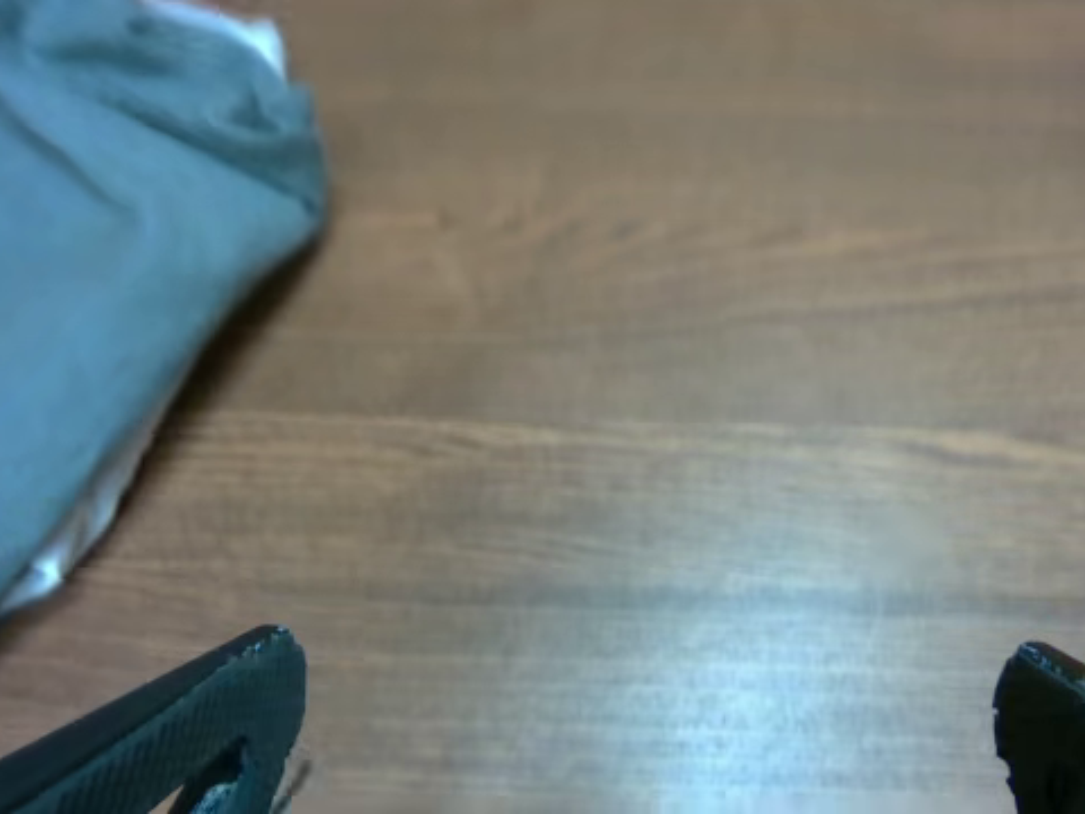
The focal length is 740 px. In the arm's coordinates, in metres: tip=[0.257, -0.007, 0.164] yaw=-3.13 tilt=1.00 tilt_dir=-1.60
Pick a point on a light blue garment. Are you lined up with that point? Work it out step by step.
Light blue garment: at (127, 182)
Where the gripper would land if it went straight down: (615, 779)
Error right in the image ≈ -0.187 m
Error up in the image ≈ 0.183 m
Image right, in the arm's axes = (cos(yaw), sin(yaw)) = (cos(-3.13), sin(-3.13)) = (-1.000, -0.012)
Image up, in the arm's axes = (-sin(yaw), cos(yaw)) = (0.012, -1.000)
Move = error right × image right + error up × image up = -0.187 × (-1.000, -0.012) + 0.183 × (0.012, -1.000) = (0.189, -0.181) m
Target = tip + move = (0.257, -0.007) + (0.189, -0.181) = (0.446, -0.188) m
Length of the move = √(0.189² + (-0.181)²) = 0.262 m
Lined up (within 0.02 m)? 0.262 ≥ 0.02, so no
